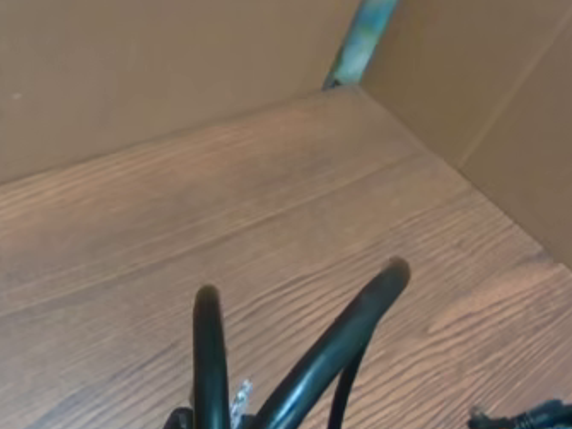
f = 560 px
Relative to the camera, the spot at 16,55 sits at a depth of 488 mm.
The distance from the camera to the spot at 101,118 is 612 mm.
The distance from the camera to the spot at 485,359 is 611 mm.
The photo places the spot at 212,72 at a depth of 680 mm.
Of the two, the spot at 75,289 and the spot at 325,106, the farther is the spot at 325,106.
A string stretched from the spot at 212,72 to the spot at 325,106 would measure 220 mm.
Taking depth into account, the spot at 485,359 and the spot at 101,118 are 496 mm apart.
